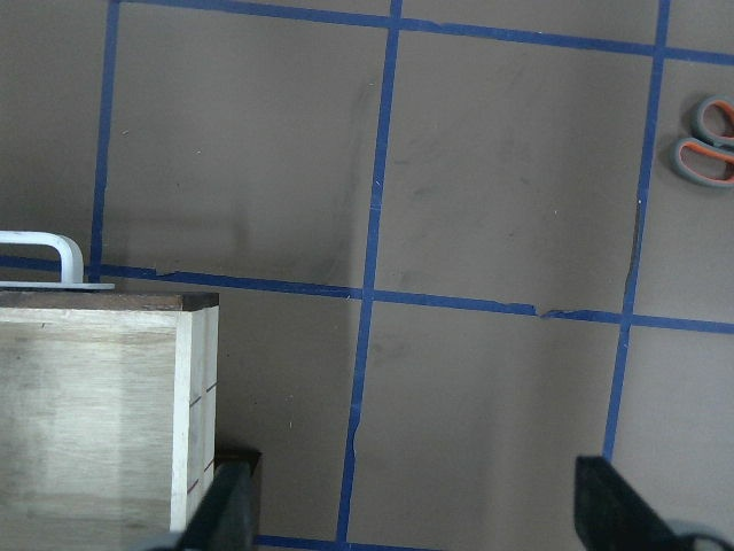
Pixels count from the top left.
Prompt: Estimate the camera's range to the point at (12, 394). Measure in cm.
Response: Roughly 36.2 centimetres.

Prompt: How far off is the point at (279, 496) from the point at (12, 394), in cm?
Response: Roughly 24.6 centimetres.

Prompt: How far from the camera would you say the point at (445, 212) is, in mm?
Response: Roughly 483 millimetres.

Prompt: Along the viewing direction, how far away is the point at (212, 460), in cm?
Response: Roughly 37.2 centimetres.

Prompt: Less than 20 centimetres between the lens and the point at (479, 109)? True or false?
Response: False.

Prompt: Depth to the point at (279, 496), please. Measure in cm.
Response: Roughly 50.0 centimetres.

